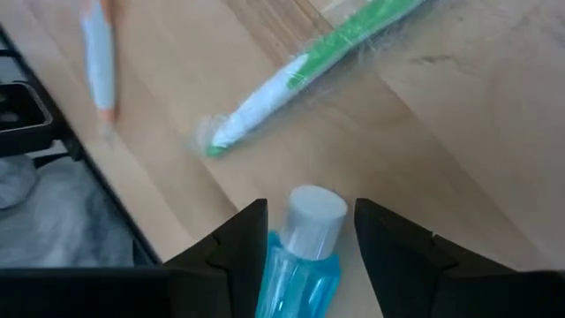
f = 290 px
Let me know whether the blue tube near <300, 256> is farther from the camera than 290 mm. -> no
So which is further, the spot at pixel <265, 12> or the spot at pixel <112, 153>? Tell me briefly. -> Farther: the spot at pixel <112, 153>
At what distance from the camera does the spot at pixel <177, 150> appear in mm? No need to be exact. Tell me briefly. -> Depth: 173 mm.
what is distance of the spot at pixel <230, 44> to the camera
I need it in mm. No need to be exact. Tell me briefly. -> Looks like 132 mm.
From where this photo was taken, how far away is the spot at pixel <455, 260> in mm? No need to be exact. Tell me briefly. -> Estimated at 61 mm.
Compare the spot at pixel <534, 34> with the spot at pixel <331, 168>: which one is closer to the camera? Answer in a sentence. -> I'd say the spot at pixel <534, 34>.
